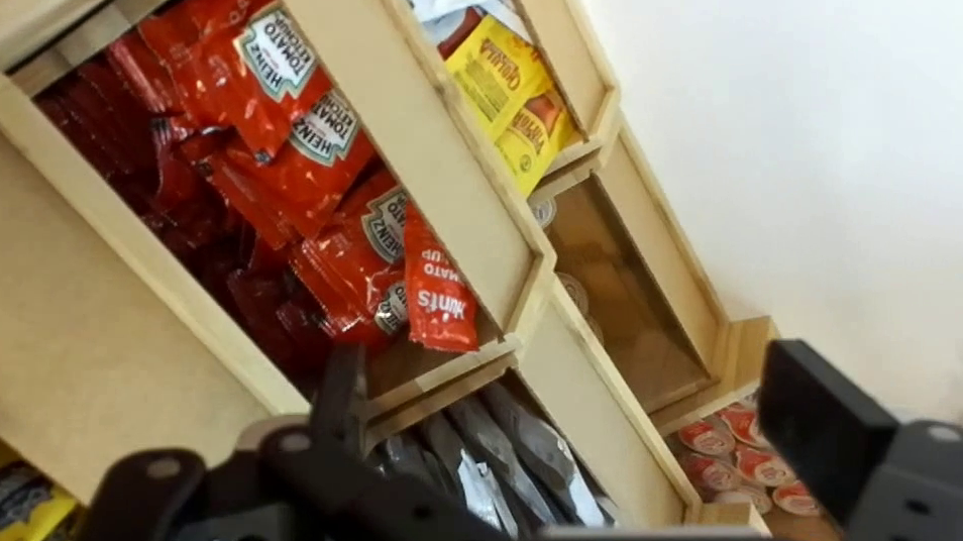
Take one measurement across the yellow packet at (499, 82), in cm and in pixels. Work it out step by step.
Physical size: about 3.7 cm
Opposite edges: (460, 46), (523, 103)
Size in the image = sqrt((523 - 460)^2 + (103 - 46)^2) = 85 px
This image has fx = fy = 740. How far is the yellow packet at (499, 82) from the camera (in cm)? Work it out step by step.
Depth = focal length * physical size / size in the image = 740 * 3.7 / 85 = 32.2 cm
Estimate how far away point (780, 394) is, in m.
0.15
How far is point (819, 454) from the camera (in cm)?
13.6
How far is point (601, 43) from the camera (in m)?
0.36
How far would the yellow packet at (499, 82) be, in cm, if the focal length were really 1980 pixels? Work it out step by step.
Depth = focal length * physical size / size in the image = 1980 * 3.7 / 85 = 86.2 cm
